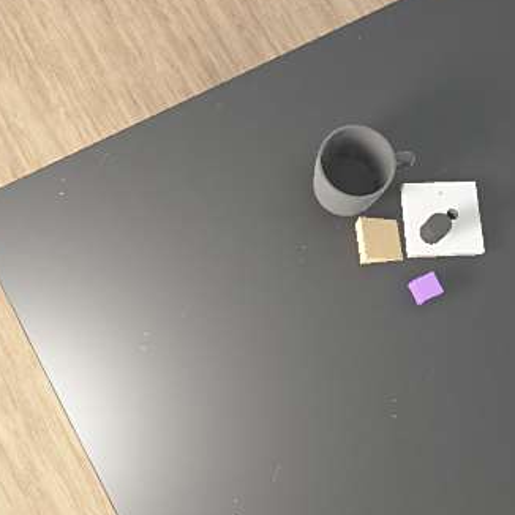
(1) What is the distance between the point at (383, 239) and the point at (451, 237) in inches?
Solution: approximately 3.4 in
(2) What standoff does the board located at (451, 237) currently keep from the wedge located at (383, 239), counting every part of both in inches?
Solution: approximately 0.3 in
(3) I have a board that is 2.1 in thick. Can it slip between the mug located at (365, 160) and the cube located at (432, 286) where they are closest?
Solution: yes
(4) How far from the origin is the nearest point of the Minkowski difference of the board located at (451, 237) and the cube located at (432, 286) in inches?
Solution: approximately 1.0 in
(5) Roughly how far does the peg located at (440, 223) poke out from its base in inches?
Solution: approximately 1.7 in
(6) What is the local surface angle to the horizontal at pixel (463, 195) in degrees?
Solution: approximately 0 deg
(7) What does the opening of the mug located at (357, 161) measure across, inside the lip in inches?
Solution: approximately 3.4 in
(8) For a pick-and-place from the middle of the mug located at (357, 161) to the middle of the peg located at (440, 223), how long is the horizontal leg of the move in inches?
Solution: approximately 4.8 in
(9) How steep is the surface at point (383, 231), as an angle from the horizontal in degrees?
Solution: approximately 30 deg
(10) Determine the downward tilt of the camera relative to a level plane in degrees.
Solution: approximately 77 deg
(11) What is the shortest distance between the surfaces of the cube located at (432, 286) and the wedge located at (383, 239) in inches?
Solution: approximately 1.2 in
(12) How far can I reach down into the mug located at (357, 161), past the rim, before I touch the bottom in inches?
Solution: approximately 3.3 in
